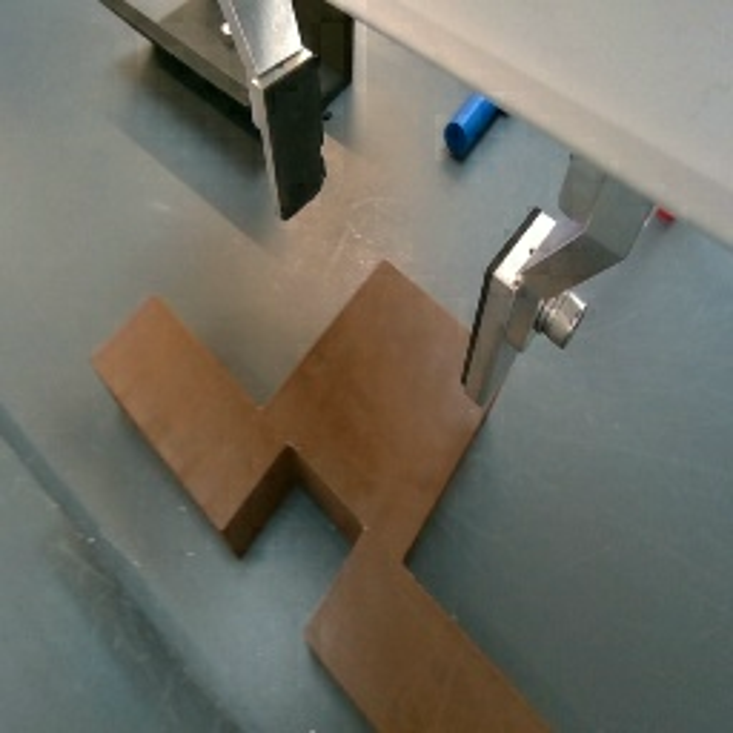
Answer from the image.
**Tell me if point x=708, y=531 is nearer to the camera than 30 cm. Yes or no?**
yes

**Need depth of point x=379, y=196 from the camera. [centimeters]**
24.0

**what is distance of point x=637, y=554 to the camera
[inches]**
6.7

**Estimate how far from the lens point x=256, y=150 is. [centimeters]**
25.0

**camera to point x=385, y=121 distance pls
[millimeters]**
264

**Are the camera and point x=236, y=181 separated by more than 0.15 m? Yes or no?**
yes

